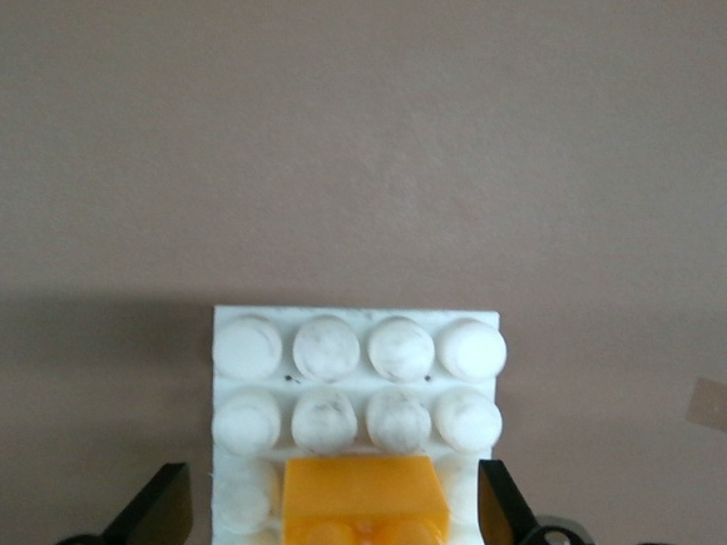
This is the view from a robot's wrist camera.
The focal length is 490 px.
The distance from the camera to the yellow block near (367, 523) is one hundred sixty-nine millimetres.
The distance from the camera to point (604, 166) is two hundred thirty-three millimetres.
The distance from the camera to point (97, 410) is two hundred ten millimetres.
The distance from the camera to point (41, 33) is two hundred one millimetres.
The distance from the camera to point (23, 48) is two hundred millimetres.
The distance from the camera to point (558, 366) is two hundred thirty-four millimetres.
